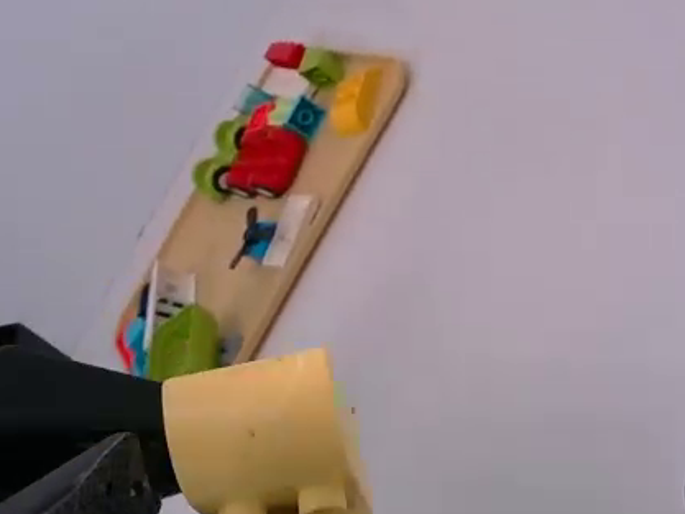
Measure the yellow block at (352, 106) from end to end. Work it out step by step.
Physical size: about 5.6 cm
Edges: (347, 135), (359, 72)
Apparent size = sqrt((359 - 347)^2 + (135 - 72)^2) = 64 px
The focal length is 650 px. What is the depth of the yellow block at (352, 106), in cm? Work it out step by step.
Distance from the camera = focal length * physical size / apparent size = 650 * 5.6 / 64 = 56.9 cm
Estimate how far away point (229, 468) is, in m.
0.124
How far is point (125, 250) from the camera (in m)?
0.776
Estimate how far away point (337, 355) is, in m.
0.452
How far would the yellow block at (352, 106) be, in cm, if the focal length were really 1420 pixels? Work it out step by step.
Distance from the camera = focal length * physical size / apparent size = 1420 * 5.6 / 64 = 124.2 cm
